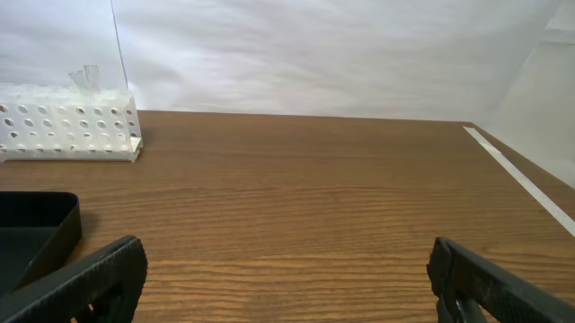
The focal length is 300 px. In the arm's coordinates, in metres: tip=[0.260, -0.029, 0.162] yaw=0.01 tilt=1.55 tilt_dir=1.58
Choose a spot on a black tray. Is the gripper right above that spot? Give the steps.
Black tray: pixel (40, 227)
Going straight down, the gripper lands: below the picture
Gap right in the picture ~ -0.253 m
Gap up in the picture ~ 0.161 m
Picture right, in the arm's axes = (cos(yaw), sin(yaw)) = (cos(0.01), sin(0.01)) = (1.000, 0.010)
Picture up, in the arm's axes = (-sin(yaw), cos(yaw)) = (-0.010, 1.000)
Move = gap right * picture right + gap up * picture up = -0.253 * (1.000, 0.010) + 0.161 * (-0.010, 1.000) = (-0.255, 0.158) m
Target = tip + move = (0.260, -0.029) + (-0.255, 0.158) = (0.005, 0.129) m
Length of the move = sqrt((-0.255)**2 + 0.158**2) = 0.300 m
Lined up (within 0.02 m)? 0.300 >= 0.02, so no
